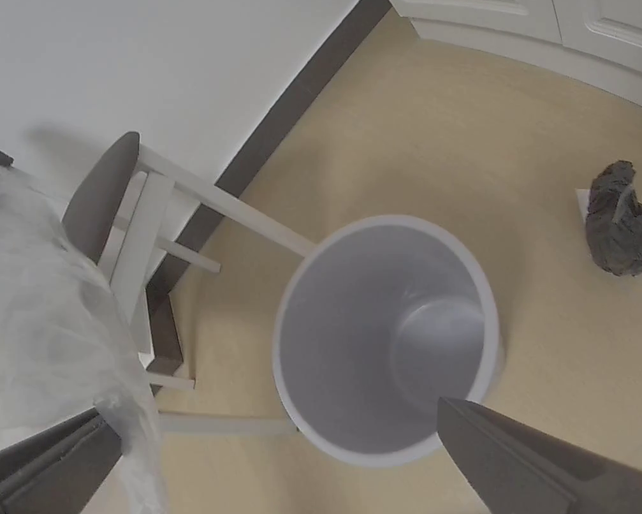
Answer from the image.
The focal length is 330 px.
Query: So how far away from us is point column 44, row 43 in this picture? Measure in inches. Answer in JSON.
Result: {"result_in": 18.7}
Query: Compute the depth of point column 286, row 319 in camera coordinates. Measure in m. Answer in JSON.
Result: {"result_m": 0.366}
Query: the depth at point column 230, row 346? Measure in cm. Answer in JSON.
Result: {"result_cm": 76.8}
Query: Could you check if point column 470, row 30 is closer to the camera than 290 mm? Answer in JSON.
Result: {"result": false}
